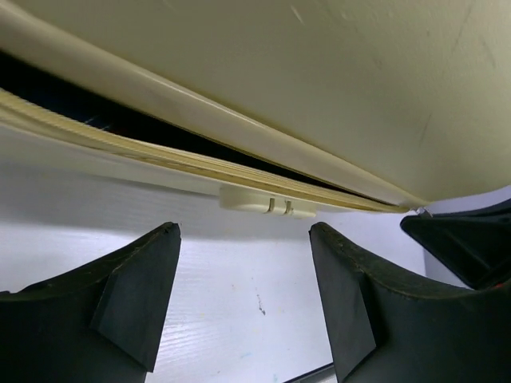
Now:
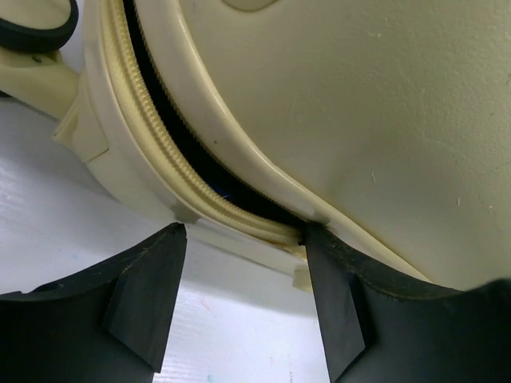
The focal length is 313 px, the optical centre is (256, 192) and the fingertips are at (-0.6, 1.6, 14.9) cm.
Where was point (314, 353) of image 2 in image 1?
[281, 272]
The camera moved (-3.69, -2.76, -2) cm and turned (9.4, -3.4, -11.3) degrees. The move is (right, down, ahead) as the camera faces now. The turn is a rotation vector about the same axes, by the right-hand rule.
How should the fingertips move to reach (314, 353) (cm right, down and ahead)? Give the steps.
Same point in image 1: (281, 272)
Lens distortion: small
Without the rotation = (281, 272) rotated by (-9.4, 3.4, 11.3) degrees = (279, 335)
Disparity in x = 279 - 314 = -35 px
Pixels from centre = 279 - 256 = 23 px
Depth = (focal length × move right - pixels from centre × move ahead) / disparity = (313 × (-3.69) - 23 × (-2)) / (-35) = (-1154.97 - (-46)) / (-35) = -1108.97 / (-35) = 31.7 cm
Right of the camera ≈ 6.0 cm
Down from the camera ≈ 16.7 cm
From the fingertips = (right, down, depth) - fingertips = (6.0, 16.7, 31.7) - (-0.6, 1.6, 14.9) = (6.6, 15.1, 16.8) cm
Would closing now pinch that exact spot? no
